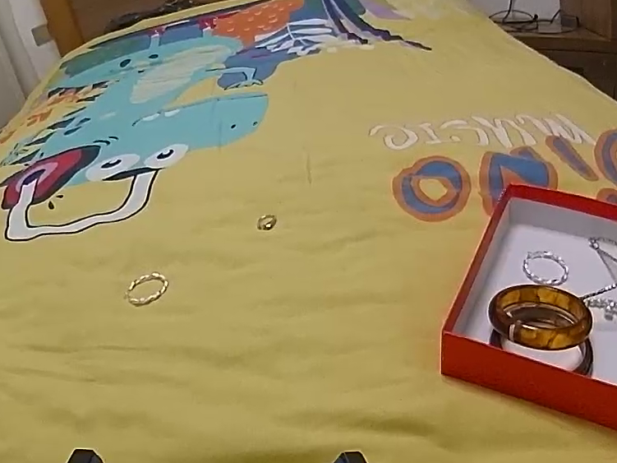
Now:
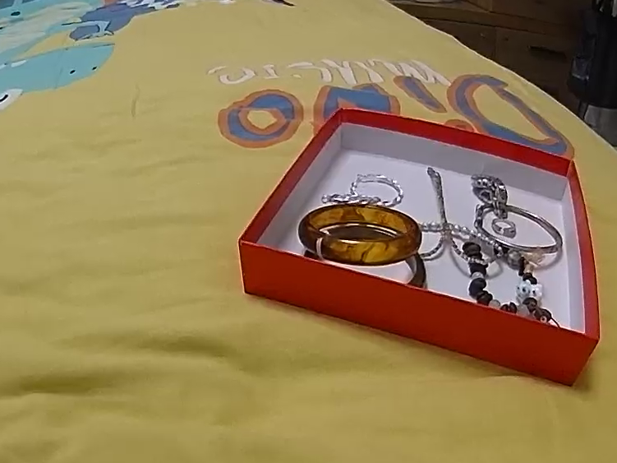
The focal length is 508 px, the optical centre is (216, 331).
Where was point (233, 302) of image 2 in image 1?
[430, 382]
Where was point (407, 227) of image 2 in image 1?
[578, 310]
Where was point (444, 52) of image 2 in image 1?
[583, 102]
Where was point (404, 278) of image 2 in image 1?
[576, 362]
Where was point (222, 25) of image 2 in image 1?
[369, 76]
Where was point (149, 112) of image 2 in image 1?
[324, 178]
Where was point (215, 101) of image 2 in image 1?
[386, 168]
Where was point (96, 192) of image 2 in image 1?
[290, 265]
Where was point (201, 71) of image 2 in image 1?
[363, 131]
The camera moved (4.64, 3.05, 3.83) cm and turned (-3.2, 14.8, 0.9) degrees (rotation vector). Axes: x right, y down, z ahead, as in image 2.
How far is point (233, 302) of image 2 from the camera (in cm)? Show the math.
Same point in image 1: (430, 382)
Lens distortion: too large to triangulate
Estimated depth ≈ 28.9 cm
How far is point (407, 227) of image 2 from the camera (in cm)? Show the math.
Same point in image 1: (578, 310)
Lens distortion: too large to triangulate
Estimated depth ≈ 29.6 cm
